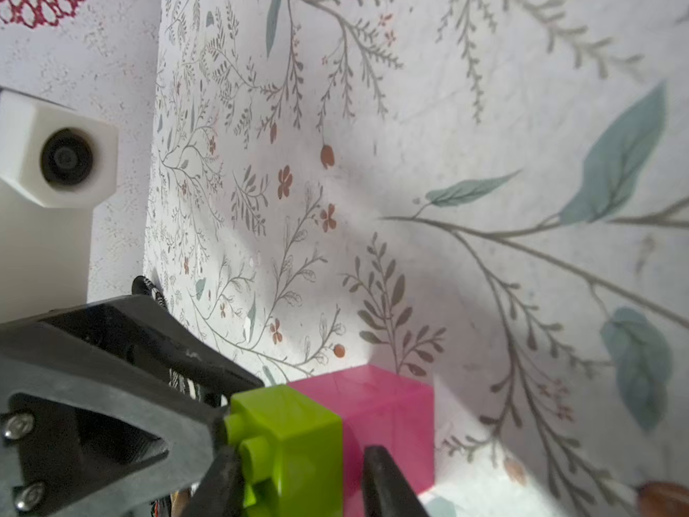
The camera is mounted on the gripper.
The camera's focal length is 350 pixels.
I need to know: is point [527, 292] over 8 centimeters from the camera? Yes.
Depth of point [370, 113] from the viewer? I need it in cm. 14.1
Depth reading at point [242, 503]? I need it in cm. 8.5
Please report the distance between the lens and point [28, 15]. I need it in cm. 41.4
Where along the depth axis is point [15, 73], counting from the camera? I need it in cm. 42.6
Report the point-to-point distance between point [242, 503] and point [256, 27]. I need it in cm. 23.8
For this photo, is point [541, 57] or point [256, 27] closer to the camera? point [541, 57]
